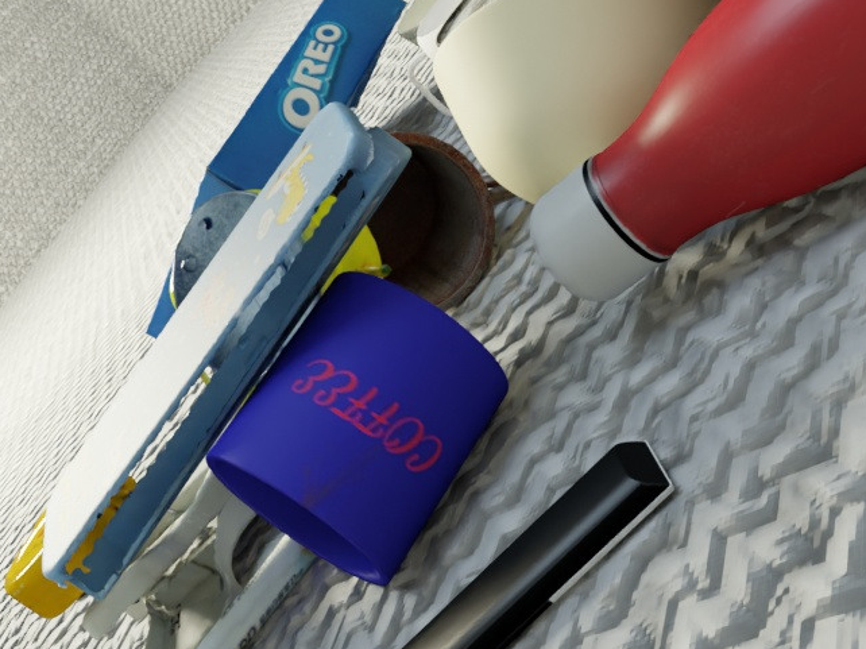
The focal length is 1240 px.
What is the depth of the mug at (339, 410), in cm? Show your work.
Edge pixels: (438, 309), (287, 535)
True size ≈ 10.4 cm
Size in the image = √((438 - 287)² + (535 - 309)²) = 272 px
Depth = focal length · true size / size in the image = 1240 · 10.4 / 272 = 47.4 cm
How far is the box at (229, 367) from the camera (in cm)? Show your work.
Edge pixels: (371, 128), (51, 580)
True size ≈ 20.7 cm
Size in the image = √((371 - 51)² + (580 - 128)²) = 554 px
Depth = focal length · true size / size in the image = 1240 · 20.7 / 554 = 46.3 cm
